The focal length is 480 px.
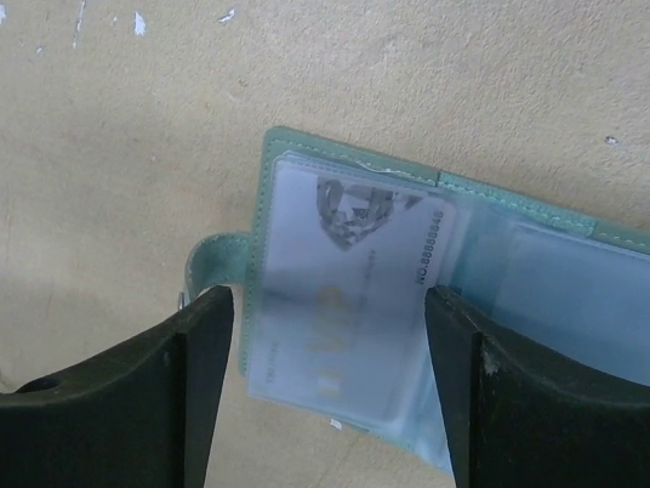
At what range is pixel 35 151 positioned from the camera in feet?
0.69

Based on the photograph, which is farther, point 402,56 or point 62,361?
point 62,361

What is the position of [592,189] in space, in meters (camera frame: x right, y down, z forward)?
(0.071, -0.014, 0.124)

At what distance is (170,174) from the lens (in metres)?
0.18

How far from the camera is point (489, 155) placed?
0.13 meters

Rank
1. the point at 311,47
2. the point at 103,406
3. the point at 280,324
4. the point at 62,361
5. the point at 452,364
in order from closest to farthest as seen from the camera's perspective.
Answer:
the point at 103,406
the point at 452,364
the point at 311,47
the point at 280,324
the point at 62,361

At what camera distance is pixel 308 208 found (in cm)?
14.9

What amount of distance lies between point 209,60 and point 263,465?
17.4 centimetres

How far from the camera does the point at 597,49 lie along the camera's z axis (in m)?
0.11

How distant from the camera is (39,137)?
8.08 inches

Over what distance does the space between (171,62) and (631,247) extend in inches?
6.02

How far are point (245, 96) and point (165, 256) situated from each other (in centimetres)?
7.8

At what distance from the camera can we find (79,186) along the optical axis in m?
0.20

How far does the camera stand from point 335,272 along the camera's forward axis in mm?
154

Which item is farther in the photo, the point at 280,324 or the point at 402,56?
the point at 280,324

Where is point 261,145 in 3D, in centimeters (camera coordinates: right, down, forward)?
(-2.1, -3.3, 16.1)

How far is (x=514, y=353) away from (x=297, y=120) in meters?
0.10

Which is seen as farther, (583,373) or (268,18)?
(268,18)

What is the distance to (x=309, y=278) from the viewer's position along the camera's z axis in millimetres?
158

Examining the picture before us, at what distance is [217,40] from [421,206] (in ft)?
0.28

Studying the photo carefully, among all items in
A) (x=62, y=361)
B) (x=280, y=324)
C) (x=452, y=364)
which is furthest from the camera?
(x=62, y=361)

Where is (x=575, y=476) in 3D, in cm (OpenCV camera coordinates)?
(3.3, 3.0, 6.1)

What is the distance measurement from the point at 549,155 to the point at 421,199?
36 mm
